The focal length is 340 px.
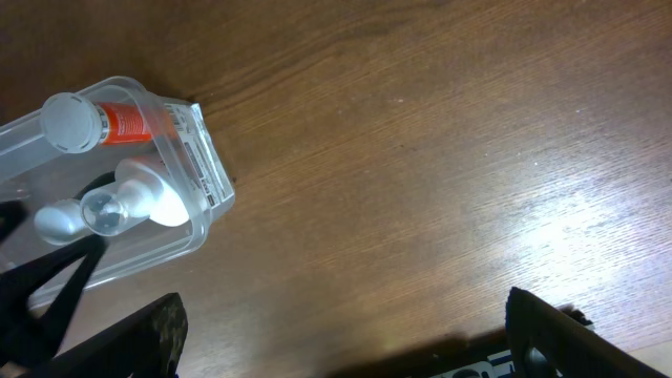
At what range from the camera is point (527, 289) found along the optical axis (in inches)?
13.25

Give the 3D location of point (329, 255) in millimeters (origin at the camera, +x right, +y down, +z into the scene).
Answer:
(-4, 69, 349)

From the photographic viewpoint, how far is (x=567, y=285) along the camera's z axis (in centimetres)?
33.2

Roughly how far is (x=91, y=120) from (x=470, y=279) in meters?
0.34

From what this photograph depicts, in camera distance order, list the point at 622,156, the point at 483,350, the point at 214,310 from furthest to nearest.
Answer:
1. the point at 214,310
2. the point at 483,350
3. the point at 622,156

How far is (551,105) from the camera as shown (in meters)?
0.30

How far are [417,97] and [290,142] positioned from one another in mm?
125

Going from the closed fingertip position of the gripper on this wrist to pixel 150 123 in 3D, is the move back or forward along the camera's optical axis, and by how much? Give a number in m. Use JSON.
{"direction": "forward", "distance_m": 0.142}

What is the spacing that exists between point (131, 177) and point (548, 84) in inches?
13.57

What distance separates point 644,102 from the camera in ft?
0.96

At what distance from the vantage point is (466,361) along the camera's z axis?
0.34m

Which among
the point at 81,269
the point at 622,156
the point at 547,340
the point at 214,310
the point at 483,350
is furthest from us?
the point at 214,310

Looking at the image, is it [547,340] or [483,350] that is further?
[483,350]

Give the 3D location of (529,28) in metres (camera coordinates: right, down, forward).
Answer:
(0.169, -0.136, 0.289)

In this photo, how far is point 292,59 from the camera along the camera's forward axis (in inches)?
12.29

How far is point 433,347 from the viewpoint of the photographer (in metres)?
0.36

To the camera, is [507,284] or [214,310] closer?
[507,284]

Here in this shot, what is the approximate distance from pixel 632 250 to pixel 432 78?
0.25 m

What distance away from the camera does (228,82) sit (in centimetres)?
32.2

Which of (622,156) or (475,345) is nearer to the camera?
(622,156)

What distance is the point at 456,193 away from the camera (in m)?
0.32

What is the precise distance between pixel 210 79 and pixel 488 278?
1.097ft

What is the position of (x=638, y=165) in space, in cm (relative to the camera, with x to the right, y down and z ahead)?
(27.5, -2.0, 30.3)

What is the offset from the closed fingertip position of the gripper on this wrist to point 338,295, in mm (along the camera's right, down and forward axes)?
(6, 78, 262)

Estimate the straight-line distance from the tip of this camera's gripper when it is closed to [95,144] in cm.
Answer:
18.6

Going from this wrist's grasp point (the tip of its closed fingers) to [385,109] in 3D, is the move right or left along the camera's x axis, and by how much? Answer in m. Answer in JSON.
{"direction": "right", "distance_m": 0.049}

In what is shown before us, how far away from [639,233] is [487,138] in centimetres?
17.0
